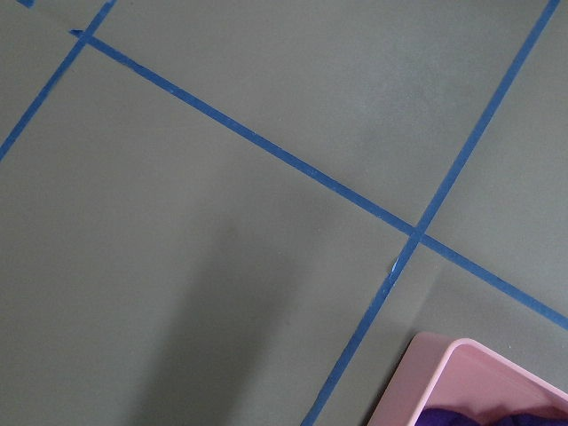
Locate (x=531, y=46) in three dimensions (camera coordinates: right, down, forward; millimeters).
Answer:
(256, -172, 426)

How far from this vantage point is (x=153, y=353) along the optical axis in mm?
391

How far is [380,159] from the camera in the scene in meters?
0.413

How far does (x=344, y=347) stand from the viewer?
390 millimetres

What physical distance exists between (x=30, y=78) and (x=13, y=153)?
82mm

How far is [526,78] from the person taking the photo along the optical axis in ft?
1.383

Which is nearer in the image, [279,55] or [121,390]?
[121,390]

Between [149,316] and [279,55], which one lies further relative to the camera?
[279,55]

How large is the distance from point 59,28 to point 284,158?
0.280 meters

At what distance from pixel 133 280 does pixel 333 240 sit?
0.199 meters

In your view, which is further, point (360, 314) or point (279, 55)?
point (279, 55)

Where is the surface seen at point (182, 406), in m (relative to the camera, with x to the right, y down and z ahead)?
(-0.096, 0.182, 0.385)

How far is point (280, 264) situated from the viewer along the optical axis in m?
0.401

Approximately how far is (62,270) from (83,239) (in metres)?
0.036

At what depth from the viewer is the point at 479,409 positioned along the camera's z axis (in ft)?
1.241

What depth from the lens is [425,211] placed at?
40.6 cm

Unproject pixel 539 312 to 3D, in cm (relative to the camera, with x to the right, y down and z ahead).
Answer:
(24.3, 9.7, 39.1)

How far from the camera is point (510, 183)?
40.8cm

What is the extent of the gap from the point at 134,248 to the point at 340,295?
0.680 feet

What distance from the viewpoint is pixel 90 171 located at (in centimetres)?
41.6

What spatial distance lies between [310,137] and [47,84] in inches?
11.06
